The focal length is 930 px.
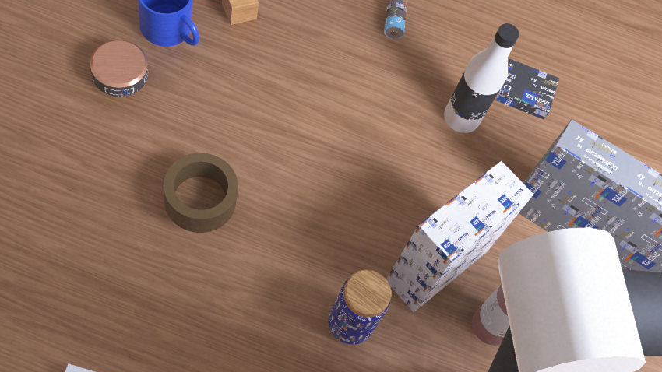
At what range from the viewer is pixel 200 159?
132.5 centimetres

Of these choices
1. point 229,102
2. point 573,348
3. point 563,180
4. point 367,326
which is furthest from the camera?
point 229,102

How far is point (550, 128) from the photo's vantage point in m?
1.50

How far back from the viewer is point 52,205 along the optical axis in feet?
4.30

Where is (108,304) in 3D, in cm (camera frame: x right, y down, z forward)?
(-30.3, 16.2, 126.1)

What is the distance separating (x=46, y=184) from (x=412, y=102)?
0.58 metres

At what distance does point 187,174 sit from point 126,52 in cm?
21.7

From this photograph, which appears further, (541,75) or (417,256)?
(541,75)

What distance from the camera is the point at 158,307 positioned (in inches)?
50.00

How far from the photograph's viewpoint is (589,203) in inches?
51.35

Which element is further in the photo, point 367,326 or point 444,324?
point 444,324

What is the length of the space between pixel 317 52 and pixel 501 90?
0.993 ft

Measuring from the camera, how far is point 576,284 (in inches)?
27.59

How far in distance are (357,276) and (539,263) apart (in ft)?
1.63

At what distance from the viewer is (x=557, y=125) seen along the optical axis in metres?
1.51

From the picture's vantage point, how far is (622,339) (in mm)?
690

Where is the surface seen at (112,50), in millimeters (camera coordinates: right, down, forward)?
(-330, -205, 1398)
